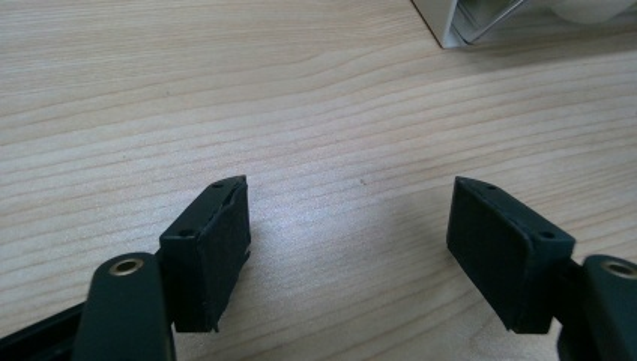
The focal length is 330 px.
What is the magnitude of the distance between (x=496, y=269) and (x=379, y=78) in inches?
3.98

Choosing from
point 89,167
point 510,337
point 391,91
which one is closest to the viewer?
point 510,337

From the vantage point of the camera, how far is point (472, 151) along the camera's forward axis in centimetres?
13.1

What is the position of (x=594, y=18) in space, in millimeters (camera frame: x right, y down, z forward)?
(136, -80, 160)

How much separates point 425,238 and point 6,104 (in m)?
0.17

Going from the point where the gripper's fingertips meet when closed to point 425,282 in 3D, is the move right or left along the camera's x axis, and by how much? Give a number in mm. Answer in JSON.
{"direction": "right", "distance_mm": 25}

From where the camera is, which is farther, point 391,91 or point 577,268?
point 391,91

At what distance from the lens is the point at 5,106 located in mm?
129

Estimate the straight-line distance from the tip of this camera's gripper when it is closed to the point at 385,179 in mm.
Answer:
20

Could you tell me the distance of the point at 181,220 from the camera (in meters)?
0.07

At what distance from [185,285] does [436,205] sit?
3.48 inches

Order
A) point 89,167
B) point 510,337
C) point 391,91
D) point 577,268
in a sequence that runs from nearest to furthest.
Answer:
point 577,268, point 510,337, point 89,167, point 391,91

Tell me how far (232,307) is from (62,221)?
0.07m

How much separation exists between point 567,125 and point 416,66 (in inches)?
2.74

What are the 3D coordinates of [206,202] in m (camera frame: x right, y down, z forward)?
(-0.027, 0.005, 0.077)

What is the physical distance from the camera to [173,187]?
116 millimetres

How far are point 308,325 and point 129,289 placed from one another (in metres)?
0.06

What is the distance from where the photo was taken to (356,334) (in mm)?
96

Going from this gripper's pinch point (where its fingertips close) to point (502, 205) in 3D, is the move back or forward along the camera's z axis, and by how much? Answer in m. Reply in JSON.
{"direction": "back", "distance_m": 0.039}

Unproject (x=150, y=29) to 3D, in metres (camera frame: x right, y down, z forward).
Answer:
(-0.081, -0.073, 0.156)

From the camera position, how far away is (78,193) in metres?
0.11

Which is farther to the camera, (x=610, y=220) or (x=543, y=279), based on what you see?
(x=610, y=220)

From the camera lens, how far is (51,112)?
0.13 m

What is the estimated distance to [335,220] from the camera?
0.11 m

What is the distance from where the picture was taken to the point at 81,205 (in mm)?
111

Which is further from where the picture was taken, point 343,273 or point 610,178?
point 610,178

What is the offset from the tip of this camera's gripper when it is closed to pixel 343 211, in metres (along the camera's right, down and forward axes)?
(-0.001, 0.003, 0.002)
